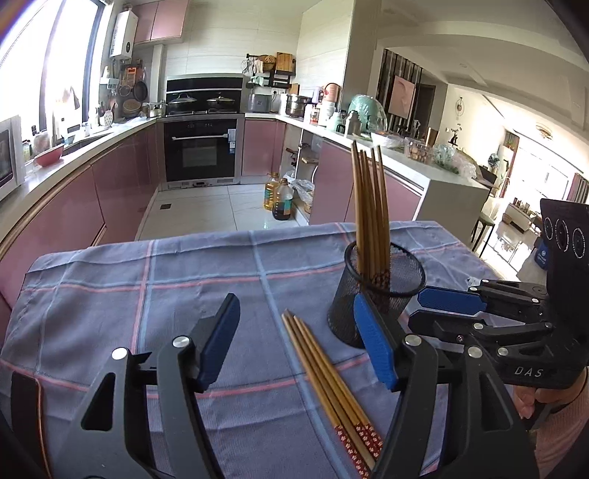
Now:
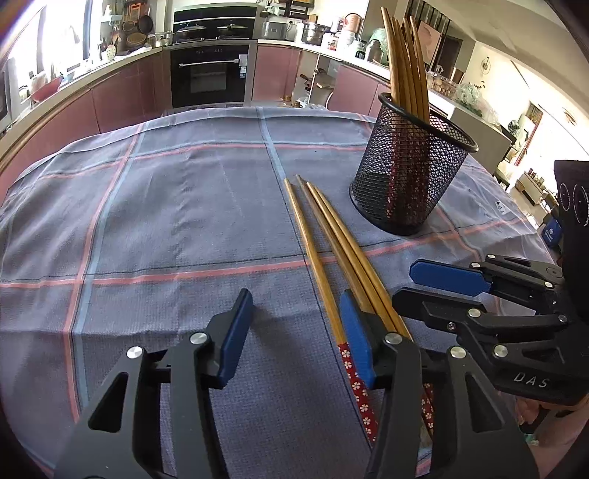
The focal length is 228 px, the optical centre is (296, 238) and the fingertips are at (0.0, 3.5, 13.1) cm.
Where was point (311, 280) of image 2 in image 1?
[300, 392]
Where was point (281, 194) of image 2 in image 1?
[275, 328]
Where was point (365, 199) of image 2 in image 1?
[337, 327]
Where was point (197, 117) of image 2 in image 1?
[199, 245]
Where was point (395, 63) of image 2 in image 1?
[361, 209]
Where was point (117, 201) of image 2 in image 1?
[149, 335]
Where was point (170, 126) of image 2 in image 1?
[177, 253]
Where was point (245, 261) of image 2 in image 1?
[255, 383]
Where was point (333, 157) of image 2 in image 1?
[315, 283]
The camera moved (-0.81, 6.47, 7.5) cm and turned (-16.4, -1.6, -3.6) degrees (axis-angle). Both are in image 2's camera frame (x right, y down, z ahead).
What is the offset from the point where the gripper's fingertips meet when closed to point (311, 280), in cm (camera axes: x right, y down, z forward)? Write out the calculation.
Same point in image 1: (300, 392)
Lens distortion: too large to triangulate
Depth by eye ≈ 14.2 cm
Right of the camera = (x − centre x) × depth ÷ focal length = (311 − 296) × 14.2 ÷ 228 = 0.9 cm
Down from the camera = (y − centre y) × depth ÷ focal length = (280 − 238) × 14.2 ÷ 228 = 2.6 cm
From the fingertips = (right, down, depth) − fingertips = (0.9, 2.6, 14.2) − (0.0, 3.5, 13.1) = (0.9, -0.9, 1.1) cm
Between the fingers? maybe
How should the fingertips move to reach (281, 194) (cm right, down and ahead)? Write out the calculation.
Same point in image 1: (275, 328)
Lens distortion: too large to triangulate
Depth by eye ≈ 18.8 cm
Right of the camera = (x − centre x) × depth ÷ focal length = (281 − 296) × 18.8 ÷ 228 = -1.2 cm
Down from the camera = (y − centre y) × depth ÷ focal length = (194 − 238) × 18.8 ÷ 228 = -3.6 cm
From the fingertips = (right, down, depth) − fingertips = (-1.2, -3.6, 18.8) − (0.0, 3.5, 13.1) = (-1.2, -7.1, 5.7) cm
Between the fingers? no
